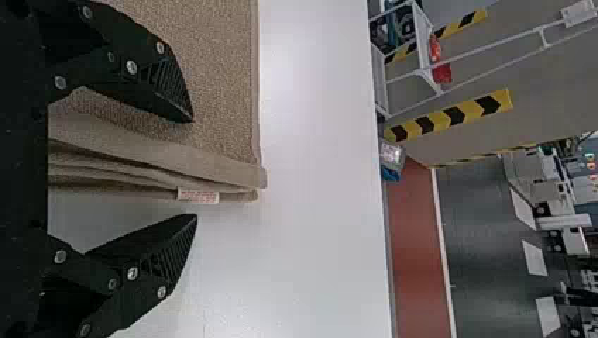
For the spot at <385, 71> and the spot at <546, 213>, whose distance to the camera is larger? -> The spot at <546, 213>
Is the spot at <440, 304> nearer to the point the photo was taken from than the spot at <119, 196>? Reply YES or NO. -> NO
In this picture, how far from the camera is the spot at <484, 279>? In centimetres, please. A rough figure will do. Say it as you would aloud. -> Three hundred thirty-three centimetres
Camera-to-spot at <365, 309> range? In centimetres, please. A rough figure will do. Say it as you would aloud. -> Thirty centimetres
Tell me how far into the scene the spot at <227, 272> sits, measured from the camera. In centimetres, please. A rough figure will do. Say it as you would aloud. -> Twenty-one centimetres
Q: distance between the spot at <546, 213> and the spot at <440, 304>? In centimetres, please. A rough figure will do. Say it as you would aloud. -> Six hundred seventy centimetres
